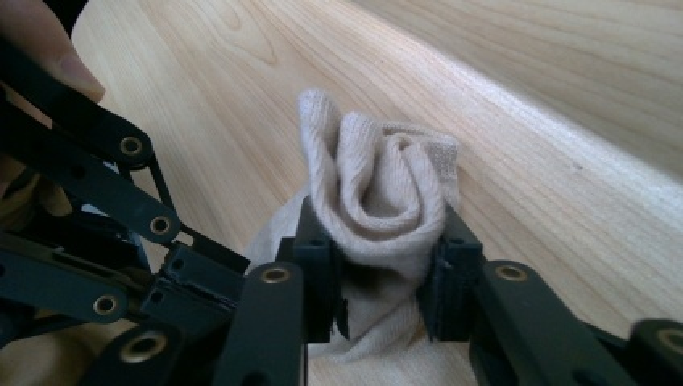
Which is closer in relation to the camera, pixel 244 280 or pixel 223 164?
pixel 244 280

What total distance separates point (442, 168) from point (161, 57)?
0.23 meters

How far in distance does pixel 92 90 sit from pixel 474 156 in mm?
111

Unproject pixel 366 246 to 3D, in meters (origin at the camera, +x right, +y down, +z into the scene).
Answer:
(0.005, 0.011, 0.071)

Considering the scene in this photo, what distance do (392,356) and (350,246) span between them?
1.95 inches

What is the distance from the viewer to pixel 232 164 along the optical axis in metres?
0.17

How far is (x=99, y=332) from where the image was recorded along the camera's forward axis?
8.09 inches

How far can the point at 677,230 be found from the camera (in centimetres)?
8.2

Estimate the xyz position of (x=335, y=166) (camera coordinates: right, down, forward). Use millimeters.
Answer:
(-1, -6, 81)

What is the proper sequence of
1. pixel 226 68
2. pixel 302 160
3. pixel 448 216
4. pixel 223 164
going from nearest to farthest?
pixel 448 216
pixel 302 160
pixel 223 164
pixel 226 68

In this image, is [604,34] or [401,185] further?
[604,34]

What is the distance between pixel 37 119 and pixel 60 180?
0.056 ft

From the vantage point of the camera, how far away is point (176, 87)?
8.70 inches

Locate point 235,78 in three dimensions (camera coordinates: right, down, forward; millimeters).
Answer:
(-57, -63, 190)

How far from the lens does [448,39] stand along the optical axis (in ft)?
0.42

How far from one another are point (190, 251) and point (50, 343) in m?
0.17

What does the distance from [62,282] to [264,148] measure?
0.313 ft

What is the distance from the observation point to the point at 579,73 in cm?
10.2

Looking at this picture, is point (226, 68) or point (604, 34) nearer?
point (604, 34)

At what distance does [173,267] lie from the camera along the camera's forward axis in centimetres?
9.4

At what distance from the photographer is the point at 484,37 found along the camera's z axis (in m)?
0.12

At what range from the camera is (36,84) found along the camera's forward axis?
0.08 metres

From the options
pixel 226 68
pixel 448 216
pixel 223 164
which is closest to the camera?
pixel 448 216
